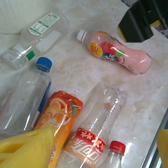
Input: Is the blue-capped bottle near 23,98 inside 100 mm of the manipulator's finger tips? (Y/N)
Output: N
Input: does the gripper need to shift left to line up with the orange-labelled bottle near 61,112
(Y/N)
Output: Y
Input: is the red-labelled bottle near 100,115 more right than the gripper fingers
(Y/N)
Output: N
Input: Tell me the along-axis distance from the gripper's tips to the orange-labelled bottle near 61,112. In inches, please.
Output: 4.6 in.
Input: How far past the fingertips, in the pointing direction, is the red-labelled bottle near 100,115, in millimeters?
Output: Around 143 mm to go.
